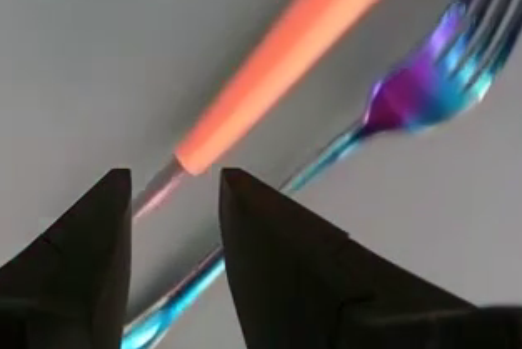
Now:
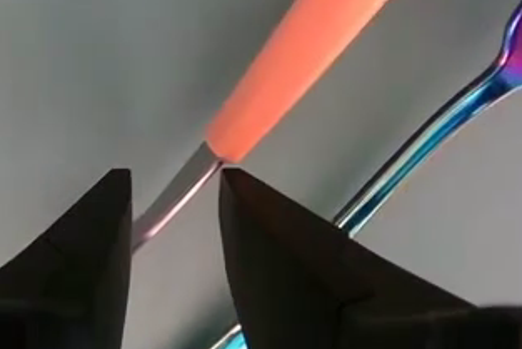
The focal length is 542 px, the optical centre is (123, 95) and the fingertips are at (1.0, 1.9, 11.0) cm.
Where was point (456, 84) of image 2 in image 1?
[328, 136]
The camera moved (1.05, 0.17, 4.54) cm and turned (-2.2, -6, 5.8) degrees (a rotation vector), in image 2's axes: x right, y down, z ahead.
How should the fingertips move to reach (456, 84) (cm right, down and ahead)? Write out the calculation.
Match in image 1: (328, 136)
Lens distortion: small
Without the rotation = (328, 136) rotated by (2.2, 6, -5.8) degrees = (398, 92)
Shift in x = 398 − 456 = -58 px
Pixels from centre = 398 − 123 = 275 px
Depth = (focal length × move right − pixels from centre × move ahead) / shift = (542 × 1.05 − 275 × 4.54) / (-58) = (569.1 − 1248.5) / (-58) = -679.4 / (-58) = 11.7 cm
Right of the camera = (x − centre x) × depth / focal length = (456 − 123) × 11.7 / 542 = 7.2 cm
Down from the camera = (y − centre y) × depth / focal length = (84 − 95) × 11.7 / 542 = -0.2 cm
From the fingertips = (right, down, depth) − fingertips = (7.2, -0.2, 11.7) − (1.0, 1.9, 11.0) = (6.2, -2.1, 0.7) cm
Is that point where the fingertips would close? no
